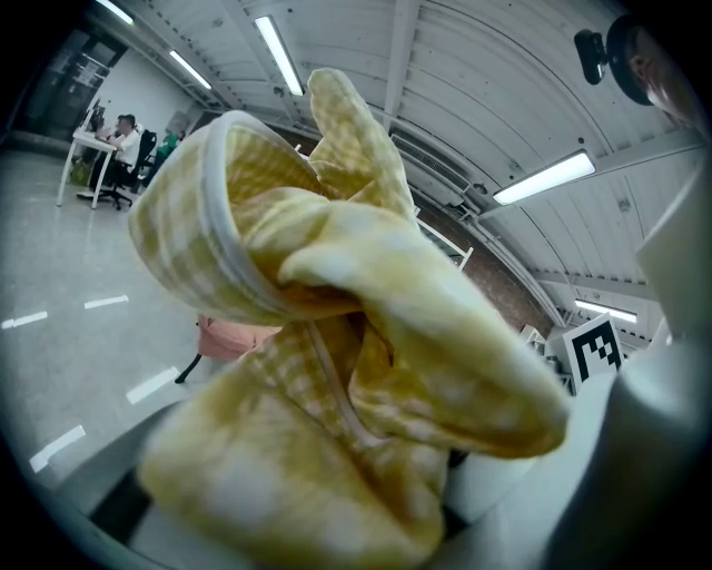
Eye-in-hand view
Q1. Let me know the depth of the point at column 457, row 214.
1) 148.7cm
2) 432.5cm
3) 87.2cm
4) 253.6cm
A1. 4

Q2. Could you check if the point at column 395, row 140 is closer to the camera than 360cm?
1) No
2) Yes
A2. 2

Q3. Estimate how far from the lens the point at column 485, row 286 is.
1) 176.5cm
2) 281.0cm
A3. 2

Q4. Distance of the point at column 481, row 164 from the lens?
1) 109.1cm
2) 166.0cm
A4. 2

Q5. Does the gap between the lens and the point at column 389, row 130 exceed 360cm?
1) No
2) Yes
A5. 1

